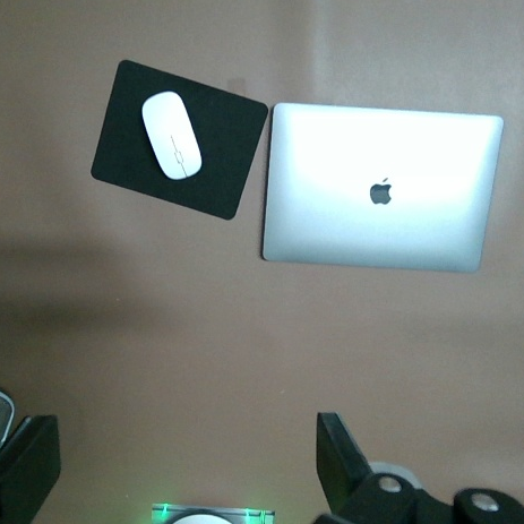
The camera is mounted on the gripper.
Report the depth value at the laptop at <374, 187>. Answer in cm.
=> 59.3 cm
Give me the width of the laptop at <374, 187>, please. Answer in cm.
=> 21.0 cm
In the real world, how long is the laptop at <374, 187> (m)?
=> 0.302 m
